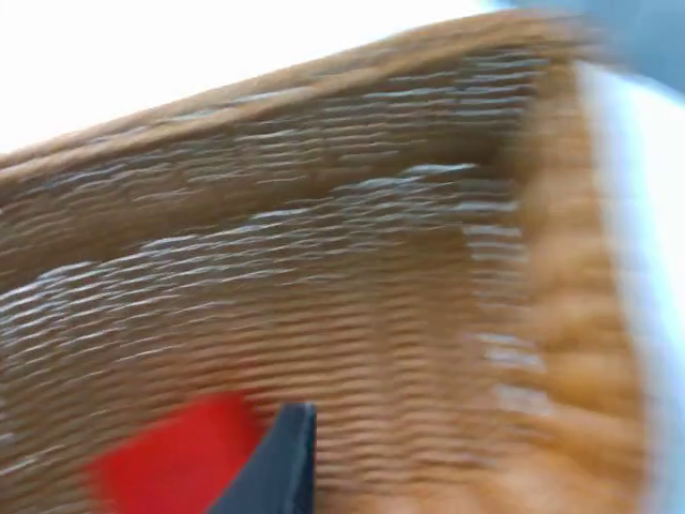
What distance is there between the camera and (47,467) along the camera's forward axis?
1.171ft

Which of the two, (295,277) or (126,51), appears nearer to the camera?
(295,277)

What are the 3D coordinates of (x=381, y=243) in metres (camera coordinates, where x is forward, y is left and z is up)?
(0.374, -0.023, 0.019)

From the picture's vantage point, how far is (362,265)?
14.68 inches

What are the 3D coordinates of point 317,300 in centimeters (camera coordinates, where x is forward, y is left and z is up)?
(36.6, 1.3, -1.4)

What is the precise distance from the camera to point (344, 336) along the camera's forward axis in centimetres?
36.0

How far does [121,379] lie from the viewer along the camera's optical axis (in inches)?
14.47

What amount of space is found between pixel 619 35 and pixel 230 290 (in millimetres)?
305

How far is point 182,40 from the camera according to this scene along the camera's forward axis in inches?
17.69

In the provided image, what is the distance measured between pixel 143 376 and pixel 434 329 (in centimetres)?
16.4

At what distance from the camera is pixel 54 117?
0.436m

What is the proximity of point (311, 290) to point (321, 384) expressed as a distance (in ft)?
0.174

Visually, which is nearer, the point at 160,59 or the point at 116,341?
the point at 116,341

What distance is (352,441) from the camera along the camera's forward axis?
34.2 centimetres

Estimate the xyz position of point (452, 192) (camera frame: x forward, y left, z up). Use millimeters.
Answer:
(354, -60, 45)

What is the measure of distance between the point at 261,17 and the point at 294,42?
3.1 cm

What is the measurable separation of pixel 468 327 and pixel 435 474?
0.259 ft

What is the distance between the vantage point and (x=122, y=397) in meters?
0.362

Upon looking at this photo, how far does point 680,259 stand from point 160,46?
1.172 ft

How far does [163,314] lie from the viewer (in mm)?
372

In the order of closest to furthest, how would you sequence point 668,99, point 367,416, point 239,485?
point 239,485 → point 367,416 → point 668,99

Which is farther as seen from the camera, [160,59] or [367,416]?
[160,59]

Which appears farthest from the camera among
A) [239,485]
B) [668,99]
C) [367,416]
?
[668,99]
